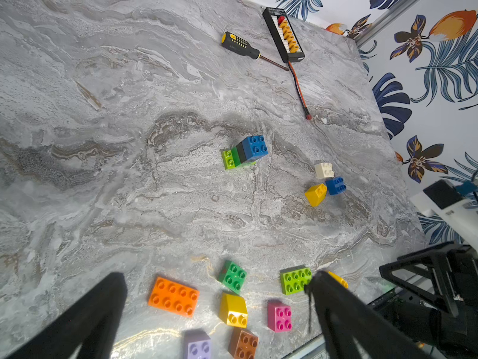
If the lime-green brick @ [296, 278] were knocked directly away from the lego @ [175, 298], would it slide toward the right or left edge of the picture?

right

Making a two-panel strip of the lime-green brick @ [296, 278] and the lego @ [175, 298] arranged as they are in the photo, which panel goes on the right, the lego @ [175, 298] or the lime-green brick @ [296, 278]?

the lime-green brick

